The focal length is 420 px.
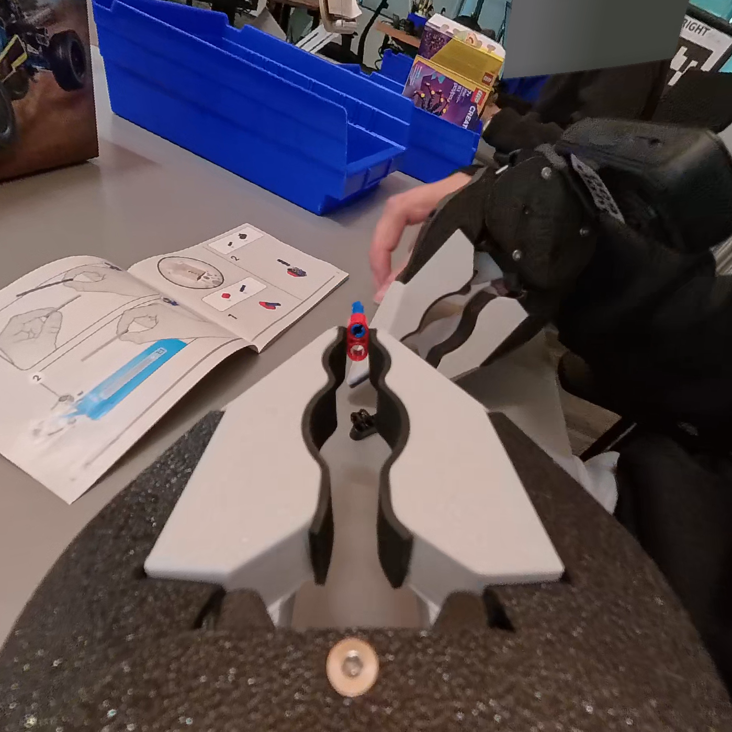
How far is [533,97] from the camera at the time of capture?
3.141ft

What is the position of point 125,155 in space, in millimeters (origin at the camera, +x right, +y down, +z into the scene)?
(-228, -199, 400)

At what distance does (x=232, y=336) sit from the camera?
24.0 cm

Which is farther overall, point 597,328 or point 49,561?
point 597,328

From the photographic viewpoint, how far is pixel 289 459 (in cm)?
8.3

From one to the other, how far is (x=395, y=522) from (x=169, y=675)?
38mm

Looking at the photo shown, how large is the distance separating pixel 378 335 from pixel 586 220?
0.171m

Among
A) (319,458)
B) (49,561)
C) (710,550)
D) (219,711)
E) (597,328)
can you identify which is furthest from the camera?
(597,328)

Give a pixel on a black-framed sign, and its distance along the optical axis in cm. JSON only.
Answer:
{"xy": [707, 38], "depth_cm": 139.4}

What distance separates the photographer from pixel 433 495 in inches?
3.01

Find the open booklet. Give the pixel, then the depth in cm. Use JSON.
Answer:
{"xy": [98, 353], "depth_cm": 19.6}

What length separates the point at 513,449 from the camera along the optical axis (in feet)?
0.285

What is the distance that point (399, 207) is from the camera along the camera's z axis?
268 millimetres

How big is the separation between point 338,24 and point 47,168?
3.258 ft

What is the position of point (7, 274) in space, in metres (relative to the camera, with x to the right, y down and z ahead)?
(-0.206, -0.052, 0.237)

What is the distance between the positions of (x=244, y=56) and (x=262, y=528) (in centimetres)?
67.6

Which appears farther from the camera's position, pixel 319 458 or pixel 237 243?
pixel 237 243

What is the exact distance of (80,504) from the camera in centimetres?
16.2

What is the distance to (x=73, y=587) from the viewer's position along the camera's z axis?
6.0 centimetres
